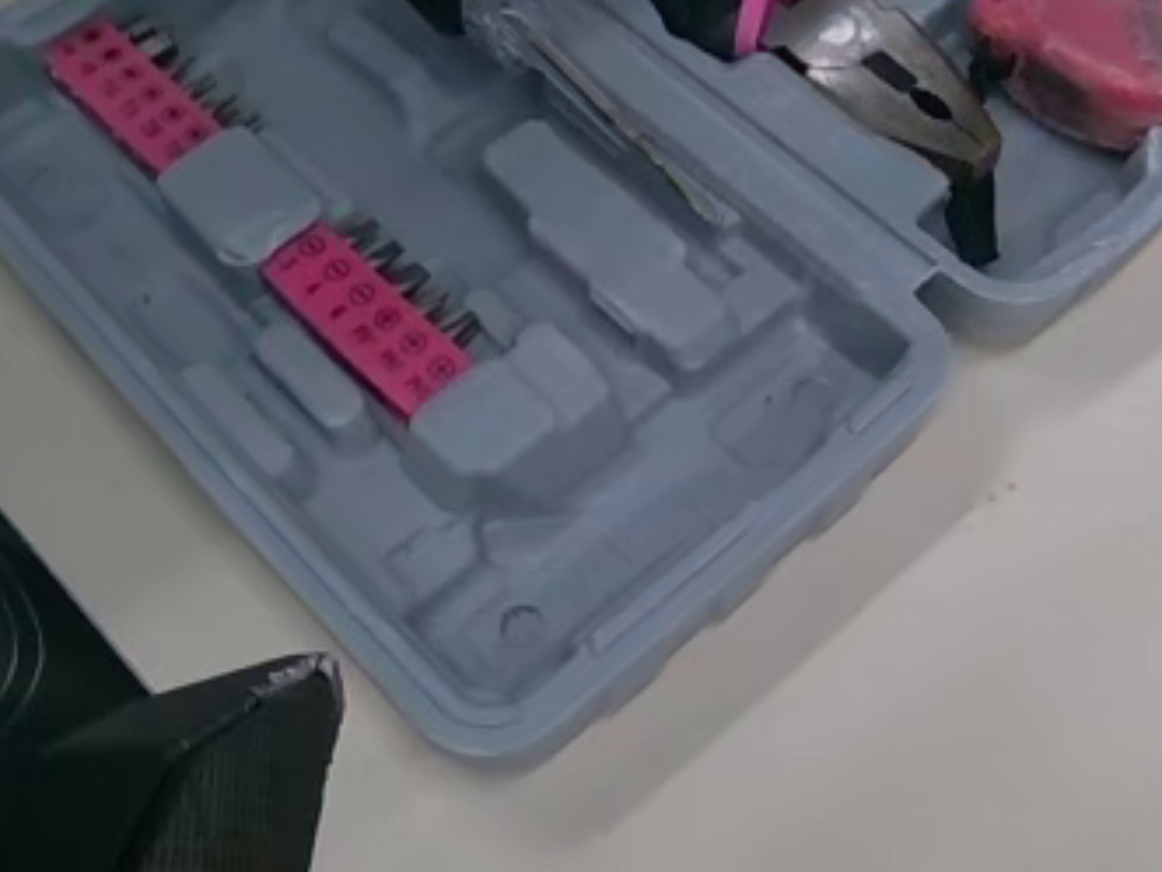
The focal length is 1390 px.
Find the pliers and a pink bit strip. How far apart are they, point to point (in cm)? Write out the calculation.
Pliers: at (810, 12), depth ≈ 30.3 cm
Pink bit strip: at (320, 274), depth ≈ 27.2 cm
Difference across the image ≈ 11.9 cm
Depth difference = 30.3 − 27.2 = 3.1 cm
Distance = √(difference across the image² + depth difference²) = √(11.9² + 3.1²) = 12.3 cm
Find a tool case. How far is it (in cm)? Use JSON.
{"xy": [708, 362], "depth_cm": 27.0}
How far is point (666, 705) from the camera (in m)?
0.252
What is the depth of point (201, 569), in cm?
26.4
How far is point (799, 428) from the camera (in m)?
0.266
